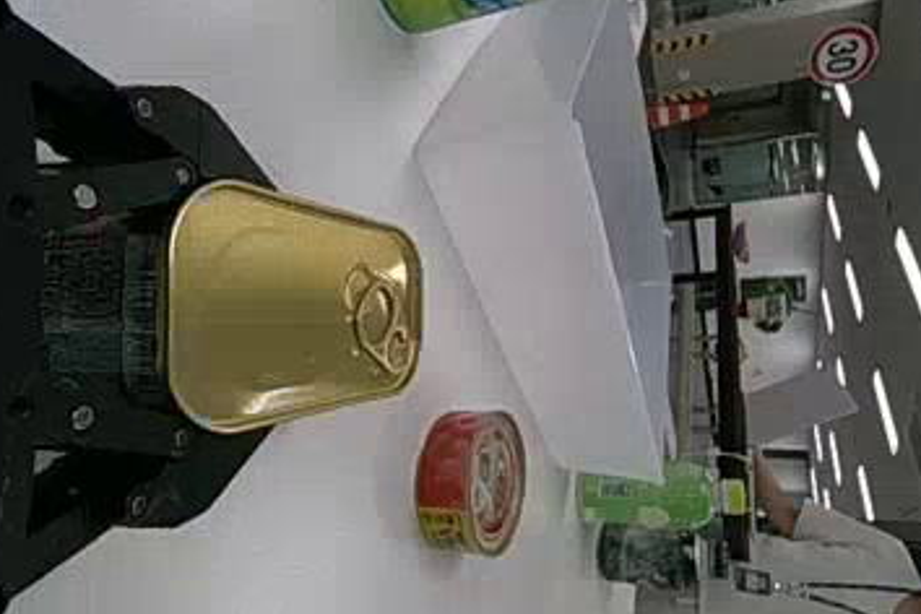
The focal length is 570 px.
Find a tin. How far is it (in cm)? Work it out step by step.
Location: (472, 482)
Edges: (470, 414), (470, 552)
Size in the image = 552 - 414 = 138 px
Physical size ≈ 6.8 cm
Depth = focal length * physical size / size in the image = 570 * 6.8 / 138 = 28.1 cm
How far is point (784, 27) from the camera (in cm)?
681.9
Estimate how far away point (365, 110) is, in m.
0.262
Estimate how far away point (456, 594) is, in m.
0.312
